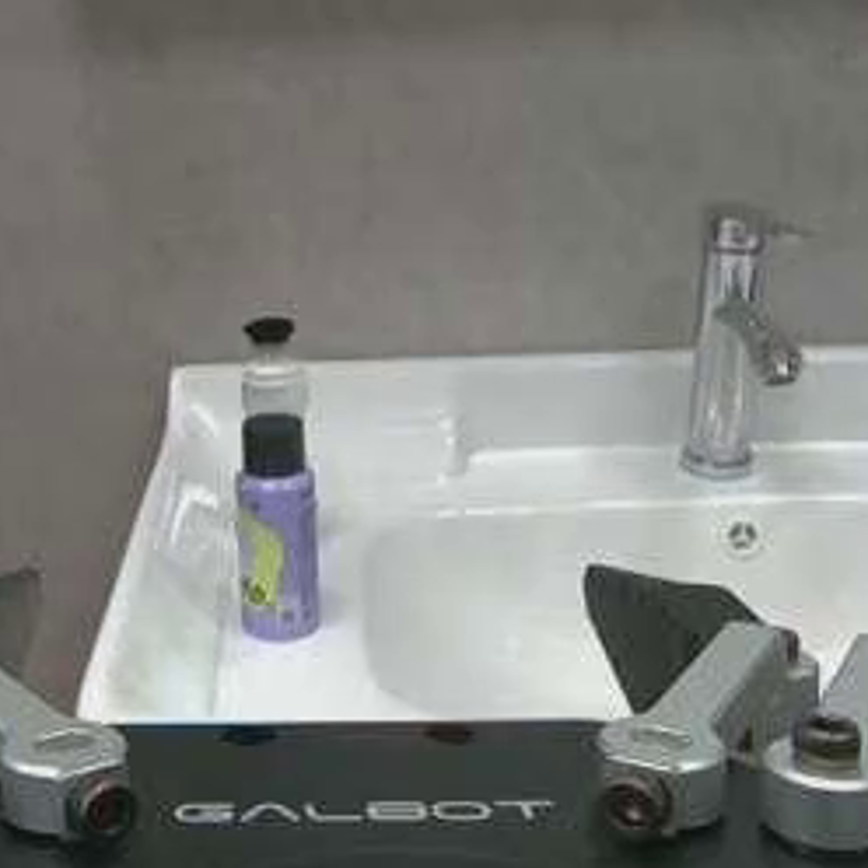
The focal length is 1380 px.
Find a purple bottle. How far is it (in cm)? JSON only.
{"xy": [278, 495], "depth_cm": 72.6}
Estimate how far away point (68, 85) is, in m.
0.990
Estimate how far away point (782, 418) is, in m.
0.997
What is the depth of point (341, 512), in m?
0.925
